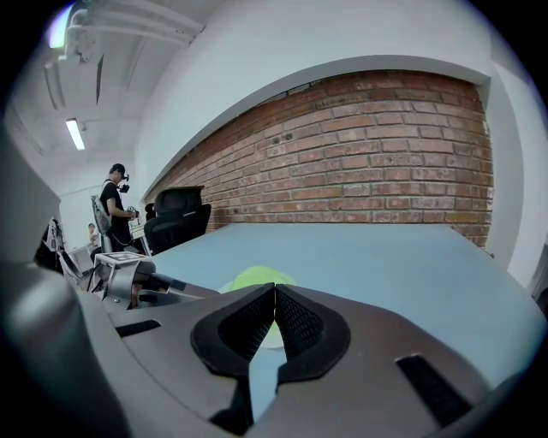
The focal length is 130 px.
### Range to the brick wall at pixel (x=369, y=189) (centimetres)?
44.8 cm.

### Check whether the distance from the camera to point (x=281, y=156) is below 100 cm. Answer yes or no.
Yes.

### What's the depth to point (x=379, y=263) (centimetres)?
24.2 cm.

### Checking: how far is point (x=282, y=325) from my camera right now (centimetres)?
8.8 cm.

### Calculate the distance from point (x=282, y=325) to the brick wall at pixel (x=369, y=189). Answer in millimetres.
561 mm.

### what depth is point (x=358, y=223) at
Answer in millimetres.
499 mm.

